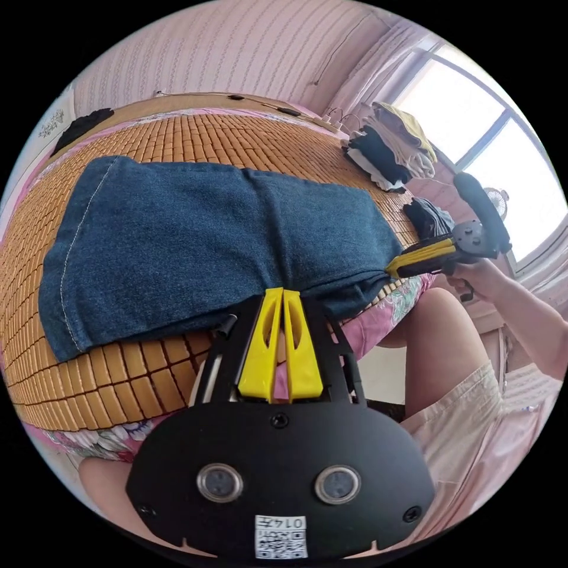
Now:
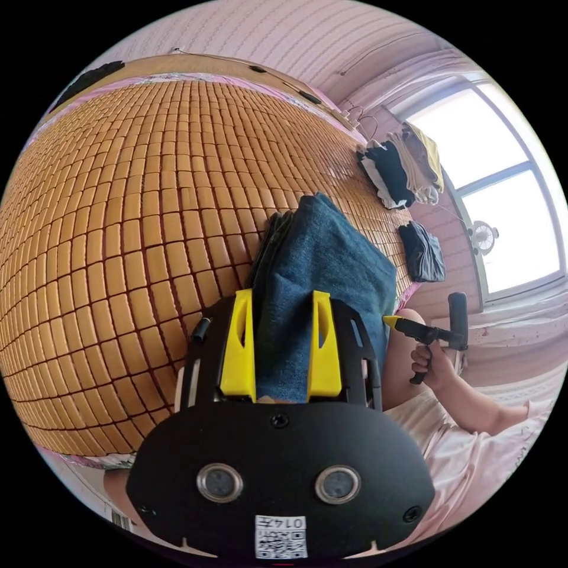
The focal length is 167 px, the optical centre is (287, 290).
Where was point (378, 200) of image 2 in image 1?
[372, 184]
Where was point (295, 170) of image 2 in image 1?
[273, 167]
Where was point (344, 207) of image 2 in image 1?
hidden
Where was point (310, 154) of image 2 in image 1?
[289, 153]
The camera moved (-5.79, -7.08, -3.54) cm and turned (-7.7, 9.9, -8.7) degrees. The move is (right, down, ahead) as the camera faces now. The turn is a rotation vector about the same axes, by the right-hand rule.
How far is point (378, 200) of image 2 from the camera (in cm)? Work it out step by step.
In image 1: (372, 184)
Lens distortion: too large to triangulate
Depth ≈ 56.2 cm
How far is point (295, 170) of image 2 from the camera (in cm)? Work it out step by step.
In image 1: (273, 167)
Lens distortion: too large to triangulate
Depth ≈ 31.9 cm
